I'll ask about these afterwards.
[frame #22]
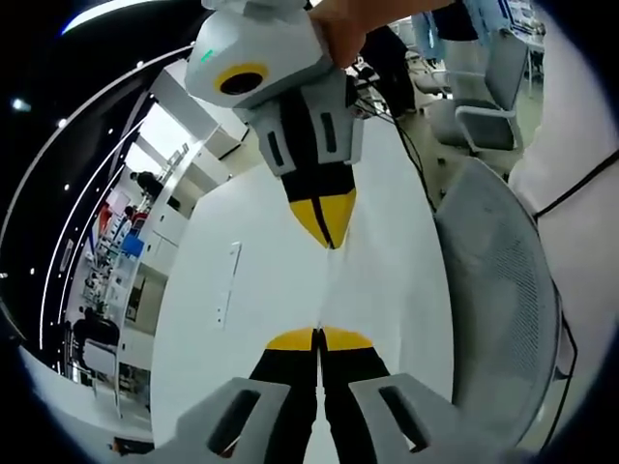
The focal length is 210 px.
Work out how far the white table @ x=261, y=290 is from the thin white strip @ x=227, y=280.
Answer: approx. 16.3 centimetres
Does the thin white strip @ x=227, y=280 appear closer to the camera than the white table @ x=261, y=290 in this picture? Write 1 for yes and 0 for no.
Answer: 0
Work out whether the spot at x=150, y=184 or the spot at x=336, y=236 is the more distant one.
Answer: the spot at x=150, y=184
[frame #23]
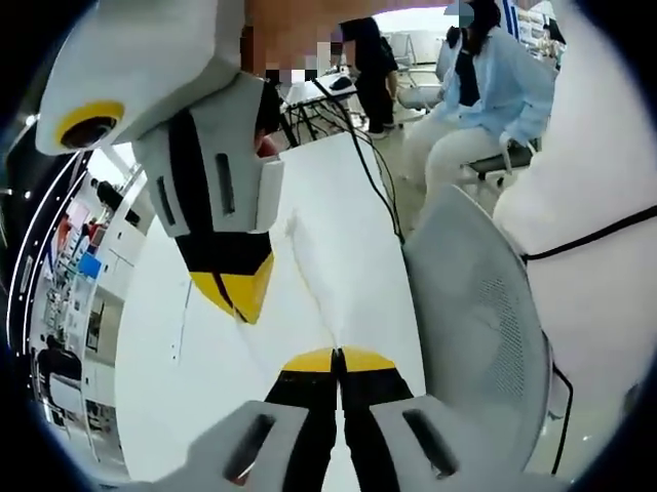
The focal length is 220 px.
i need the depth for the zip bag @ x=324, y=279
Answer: approx. 41.2 centimetres
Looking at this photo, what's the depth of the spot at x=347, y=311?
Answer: approx. 36.4 centimetres
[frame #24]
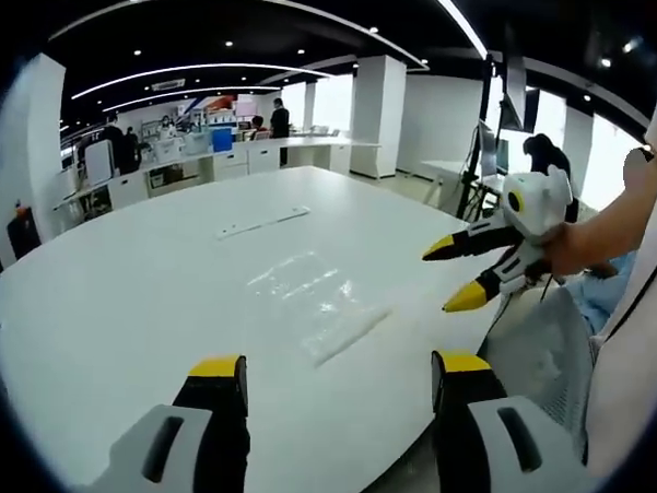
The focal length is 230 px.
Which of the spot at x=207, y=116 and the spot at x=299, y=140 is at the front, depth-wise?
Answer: the spot at x=299, y=140
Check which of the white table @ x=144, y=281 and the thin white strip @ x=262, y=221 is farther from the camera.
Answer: the thin white strip
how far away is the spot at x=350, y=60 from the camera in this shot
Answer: approx. 382.5 centimetres
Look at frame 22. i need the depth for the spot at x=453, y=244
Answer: approx. 32.3 centimetres
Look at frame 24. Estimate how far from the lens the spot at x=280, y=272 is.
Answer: approx. 43.8 centimetres
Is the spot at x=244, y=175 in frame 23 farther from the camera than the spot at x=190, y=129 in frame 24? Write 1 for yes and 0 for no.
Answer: 0
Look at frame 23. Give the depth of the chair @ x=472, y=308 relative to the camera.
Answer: approx. 24.5 centimetres
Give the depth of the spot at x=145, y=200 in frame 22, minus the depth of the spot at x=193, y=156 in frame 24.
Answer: 141.0 centimetres
